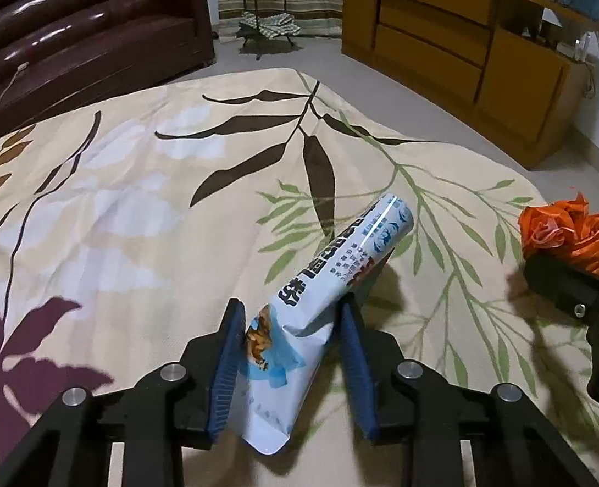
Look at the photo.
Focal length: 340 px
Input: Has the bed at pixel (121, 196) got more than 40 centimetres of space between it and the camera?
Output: no
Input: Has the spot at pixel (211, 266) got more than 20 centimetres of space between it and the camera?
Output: no
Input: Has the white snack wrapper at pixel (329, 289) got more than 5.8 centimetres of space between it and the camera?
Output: yes
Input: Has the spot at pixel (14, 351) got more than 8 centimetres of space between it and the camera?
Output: yes
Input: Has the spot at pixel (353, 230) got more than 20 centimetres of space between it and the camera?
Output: no
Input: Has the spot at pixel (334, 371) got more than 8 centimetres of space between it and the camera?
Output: yes
